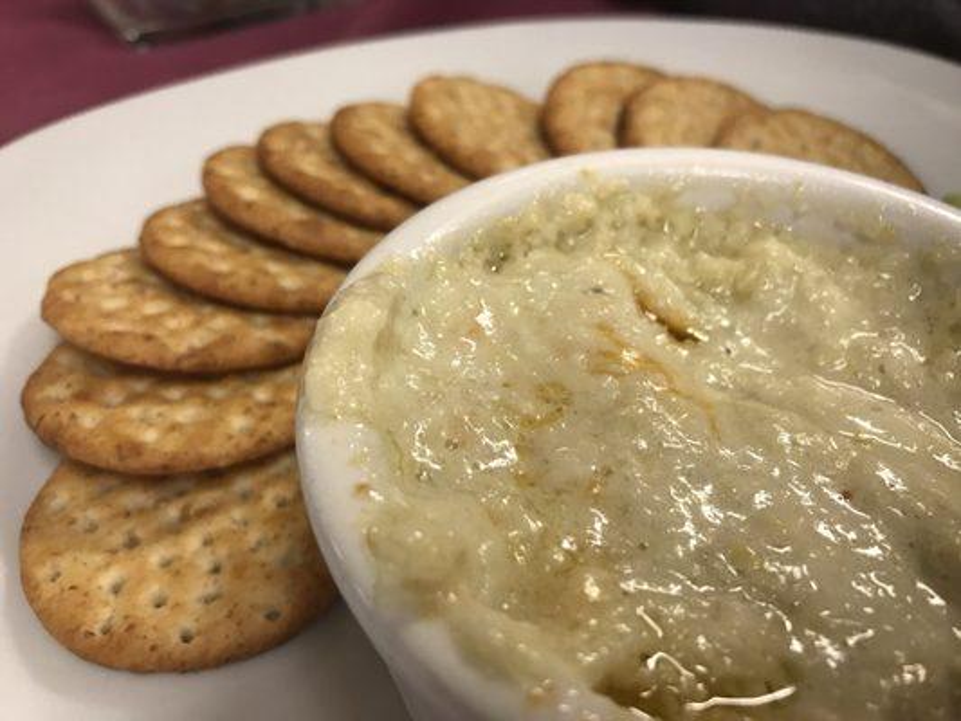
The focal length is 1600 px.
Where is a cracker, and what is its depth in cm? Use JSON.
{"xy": [172, 565], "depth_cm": 26.5}
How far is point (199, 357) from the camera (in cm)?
28.7
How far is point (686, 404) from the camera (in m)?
0.24
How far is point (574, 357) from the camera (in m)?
0.24
